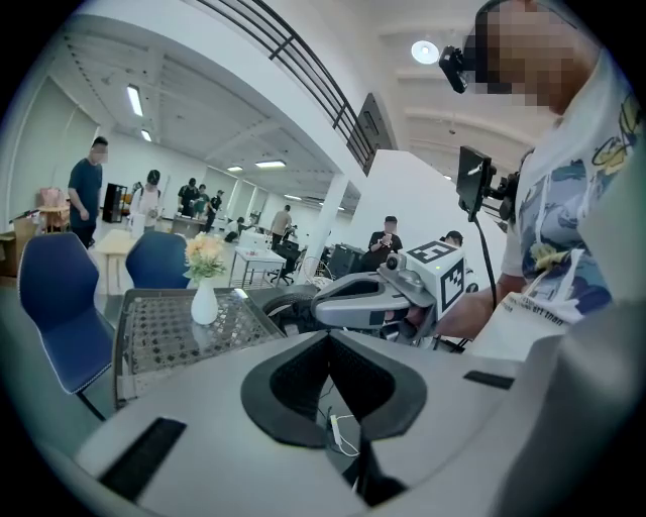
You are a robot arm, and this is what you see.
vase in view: yes
